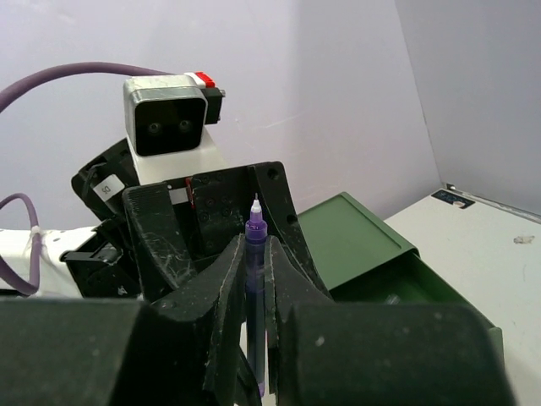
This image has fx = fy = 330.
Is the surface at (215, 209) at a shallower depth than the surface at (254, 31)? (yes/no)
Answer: yes
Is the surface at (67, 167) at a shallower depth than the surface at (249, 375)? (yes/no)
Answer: no
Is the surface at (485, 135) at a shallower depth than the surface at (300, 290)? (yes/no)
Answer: no
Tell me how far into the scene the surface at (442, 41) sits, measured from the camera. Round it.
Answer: 0.65 m
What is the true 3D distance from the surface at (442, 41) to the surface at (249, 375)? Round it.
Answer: 0.74 m
